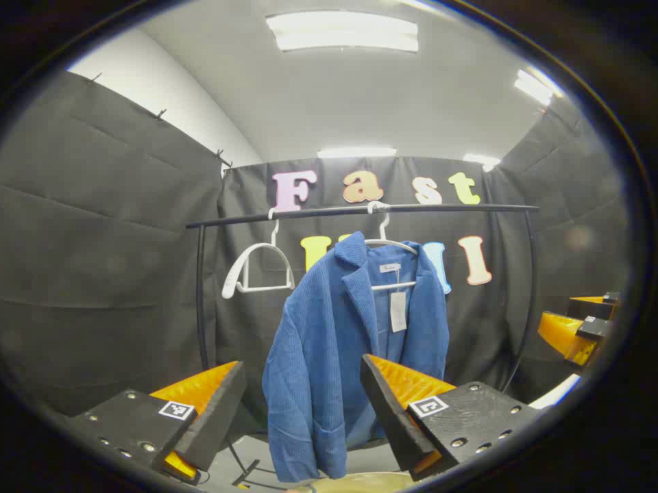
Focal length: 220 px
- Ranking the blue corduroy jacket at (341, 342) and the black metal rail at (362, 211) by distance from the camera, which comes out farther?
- the black metal rail
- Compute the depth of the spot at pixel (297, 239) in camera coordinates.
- 1.32 m
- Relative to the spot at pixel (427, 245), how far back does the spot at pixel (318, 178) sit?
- 0.26 m
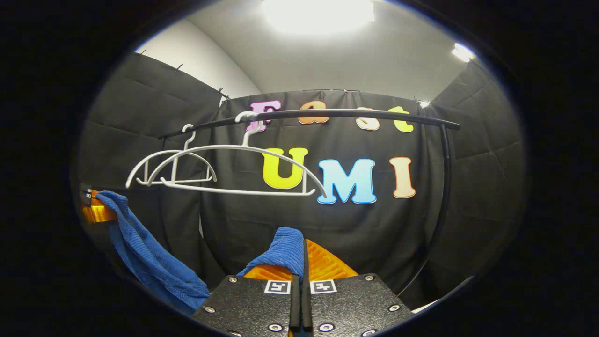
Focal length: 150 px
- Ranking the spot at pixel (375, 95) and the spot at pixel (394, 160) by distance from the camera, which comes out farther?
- the spot at pixel (375, 95)
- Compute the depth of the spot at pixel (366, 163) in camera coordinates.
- 0.80 m
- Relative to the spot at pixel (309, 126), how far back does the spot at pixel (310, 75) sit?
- 0.79 m
